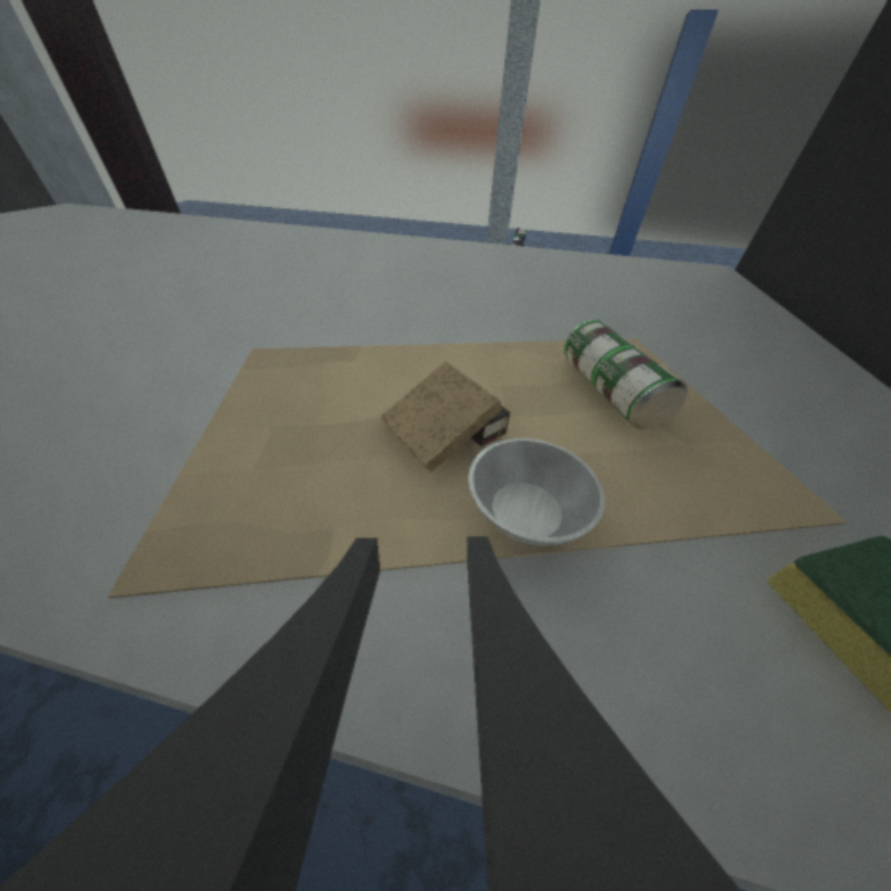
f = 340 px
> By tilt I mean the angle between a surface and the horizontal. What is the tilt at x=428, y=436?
25 deg
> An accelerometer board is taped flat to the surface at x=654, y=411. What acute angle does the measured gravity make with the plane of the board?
0 deg
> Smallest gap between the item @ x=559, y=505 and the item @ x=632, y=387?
0.10 m
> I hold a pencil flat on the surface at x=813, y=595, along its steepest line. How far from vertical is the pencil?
2 deg
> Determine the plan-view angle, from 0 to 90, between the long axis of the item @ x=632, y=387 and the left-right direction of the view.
76 deg
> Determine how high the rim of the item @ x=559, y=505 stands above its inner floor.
0.03 m
